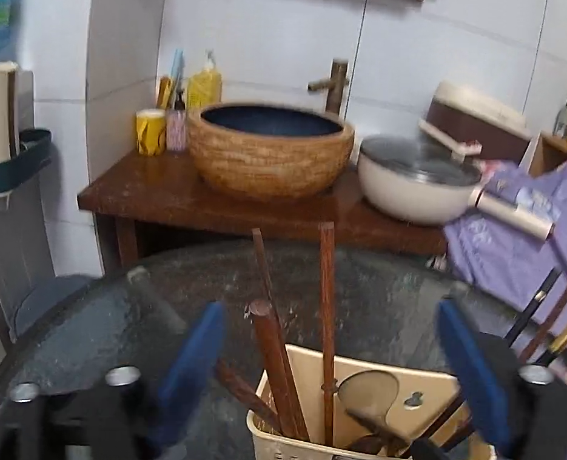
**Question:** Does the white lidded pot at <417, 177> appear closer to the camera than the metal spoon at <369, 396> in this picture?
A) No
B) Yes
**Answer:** A) No

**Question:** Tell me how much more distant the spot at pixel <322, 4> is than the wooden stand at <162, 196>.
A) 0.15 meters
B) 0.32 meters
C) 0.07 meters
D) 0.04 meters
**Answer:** A) 0.15 meters

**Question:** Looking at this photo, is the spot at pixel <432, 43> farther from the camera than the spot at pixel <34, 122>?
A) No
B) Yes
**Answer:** B) Yes

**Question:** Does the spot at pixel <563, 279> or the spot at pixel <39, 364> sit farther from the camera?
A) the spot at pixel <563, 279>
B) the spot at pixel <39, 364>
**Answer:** A) the spot at pixel <563, 279>

